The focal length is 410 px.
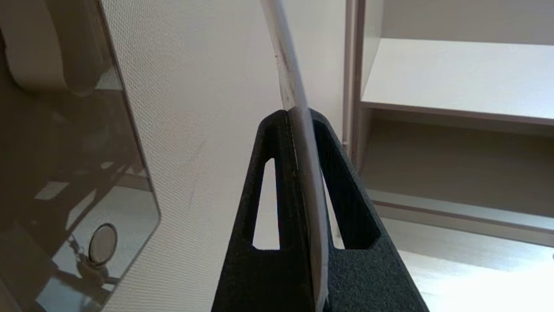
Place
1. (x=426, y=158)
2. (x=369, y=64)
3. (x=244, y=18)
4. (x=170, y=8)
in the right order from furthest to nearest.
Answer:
(x=426, y=158), (x=369, y=64), (x=244, y=18), (x=170, y=8)

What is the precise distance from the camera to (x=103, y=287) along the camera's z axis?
0.22 meters

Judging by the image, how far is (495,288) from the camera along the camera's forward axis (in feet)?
3.78

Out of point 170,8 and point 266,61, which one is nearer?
point 170,8

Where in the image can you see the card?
[294,116]

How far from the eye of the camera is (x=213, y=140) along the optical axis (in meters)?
0.33

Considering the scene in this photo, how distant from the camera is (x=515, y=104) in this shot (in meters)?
1.14

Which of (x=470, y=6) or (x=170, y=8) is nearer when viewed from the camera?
(x=170, y=8)

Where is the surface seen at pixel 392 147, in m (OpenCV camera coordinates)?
(0.430, -0.032, 1.537)

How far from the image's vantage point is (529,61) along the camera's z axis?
1281 millimetres

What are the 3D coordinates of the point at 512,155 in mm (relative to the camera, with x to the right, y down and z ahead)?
(862, -3, 1523)

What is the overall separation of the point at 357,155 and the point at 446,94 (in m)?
0.31

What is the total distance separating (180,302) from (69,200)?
0.528 feet

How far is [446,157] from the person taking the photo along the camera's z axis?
59.17 inches

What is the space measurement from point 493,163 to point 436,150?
0.640ft

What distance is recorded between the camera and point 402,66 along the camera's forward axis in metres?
1.28

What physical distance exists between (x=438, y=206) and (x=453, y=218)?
0.06 metres

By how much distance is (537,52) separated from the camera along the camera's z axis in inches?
51.66
